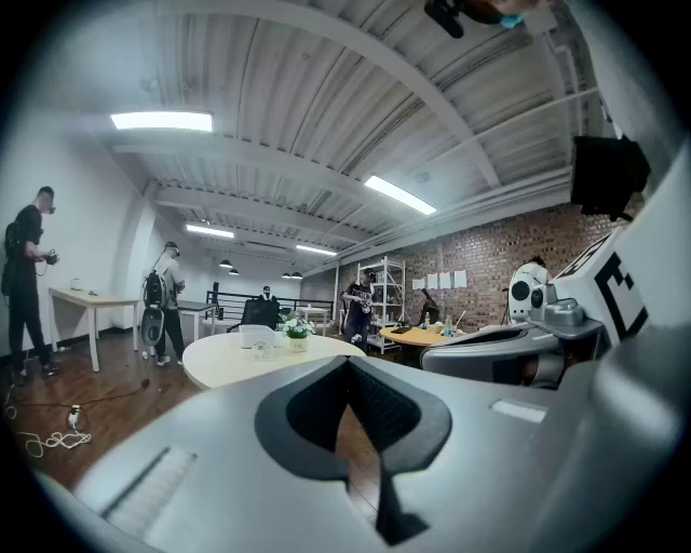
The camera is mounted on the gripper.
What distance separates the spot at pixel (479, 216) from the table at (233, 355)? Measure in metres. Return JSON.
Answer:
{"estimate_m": 3.52}
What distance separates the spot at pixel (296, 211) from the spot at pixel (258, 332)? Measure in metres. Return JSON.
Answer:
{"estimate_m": 3.23}
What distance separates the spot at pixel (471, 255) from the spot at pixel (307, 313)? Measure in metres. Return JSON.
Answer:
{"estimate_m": 3.61}
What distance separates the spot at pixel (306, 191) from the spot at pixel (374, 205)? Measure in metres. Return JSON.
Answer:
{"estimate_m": 1.30}
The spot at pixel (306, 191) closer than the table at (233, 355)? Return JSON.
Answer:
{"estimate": false}
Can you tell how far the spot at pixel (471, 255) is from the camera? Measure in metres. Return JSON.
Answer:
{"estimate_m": 2.33}
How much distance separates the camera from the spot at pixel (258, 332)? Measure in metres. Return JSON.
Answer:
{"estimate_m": 0.91}
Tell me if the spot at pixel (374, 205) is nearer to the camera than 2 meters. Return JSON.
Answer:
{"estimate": false}
